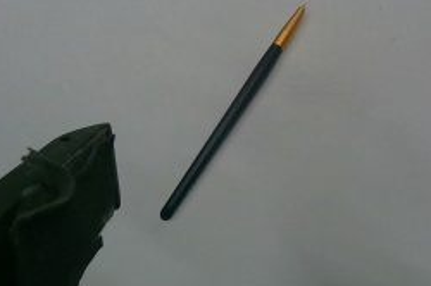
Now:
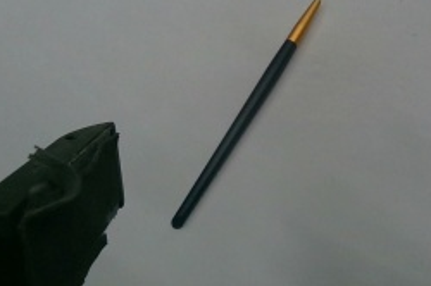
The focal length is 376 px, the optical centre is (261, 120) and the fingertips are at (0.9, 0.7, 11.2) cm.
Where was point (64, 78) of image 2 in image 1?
[59, 83]
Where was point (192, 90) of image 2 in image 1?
[182, 92]
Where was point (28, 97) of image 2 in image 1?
[23, 101]
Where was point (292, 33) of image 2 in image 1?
[277, 38]
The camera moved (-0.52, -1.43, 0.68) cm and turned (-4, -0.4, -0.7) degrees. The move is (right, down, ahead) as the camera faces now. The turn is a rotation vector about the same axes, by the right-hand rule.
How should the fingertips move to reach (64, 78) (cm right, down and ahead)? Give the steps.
Match in image 1: (59, 83)
Lens distortion: small
Corrected for the turn = (59, 83) rotated by (4, 0.4, 0.7) degrees = (61, 54)
Parallax in y = 54 - 78 = -24 px
Pixels from centre = 54 - 120 = -66 px
Depth = (focal length · move down - pixels from centre · move ahead) / parallax = (376 · (-1.43) - (-66) · 0.68) / (-24) = (-537.68 - (-44.88)) / (-24) = -492.8 / (-24) = 20.5 cm
Right of the camera = (x - centre x) · depth / focal length = (64 - 261) · 20.5 / 376 = -10.7 cm
Down from the camera = (y - centre y) · depth / focal length = (78 - 120) · 20.5 / 376 = -2.3 cm
Offset = (right, down, depth) - fingertips = (-10.7, -2.3, 20.5) - (0.9, 0.7, 11.2) = (-11.6, -3.0, 9.3) cm
Between the fingers? no
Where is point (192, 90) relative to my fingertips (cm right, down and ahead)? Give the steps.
Match in image 1: (182, 92)
Lens distortion: small
Corrected for the turn = (182, 92) rotated by (4, 0.4, 0.7) degrees = (185, 65)
Parallax in y = 65 - 90 = -25 px
Pixels from centre = 65 - 120 = -55 px
Depth = (focal length · move down - pixels from centre · move ahead) / parallax = (376 · (-1.43) - (-55) · 0.68) / (-25) = (-537.68 - (-37.4)) / (-25) = -500.28 / (-25) = 20.0 cm
Right of the camera = (x - centre x) · depth / focal length = (192 - 261) · 20.0 / 376 = -3.7 cm
Down from the camera = (y - centre y) · depth / focal length = (90 - 120) · 20.0 / 376 = -1.6 cm
Offset = (right, down, depth) - fingertips = (-3.7, -1.6, 20.0) - (0.9, 0.7, 11.2) = (-4.6, -2.3, 8.8) cm
Between the fingers? no
